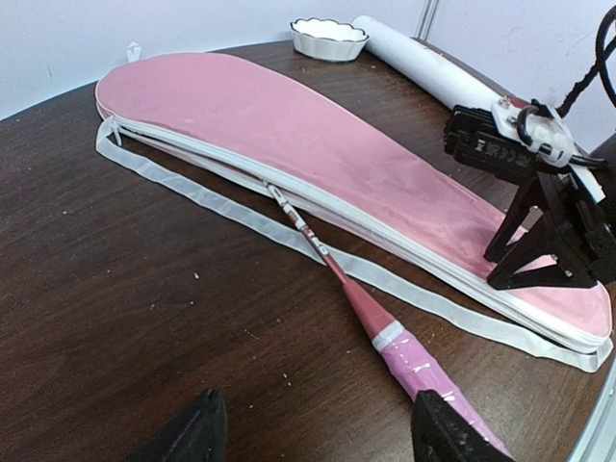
If a tool sits on the left side of the white strap at (477, 324) in the camera's view and pushes it sideways, will the white strap at (477, 324) move away from the gripper?
Yes.
In a sideways sweep starting at the far left edge of the camera view, does the gripper line up with the white strap at (477, 324) after or before its current spot?
After.
Pushing the pink racket handle at (416, 370) rightward: does that bring it nearer the image centre?
No.
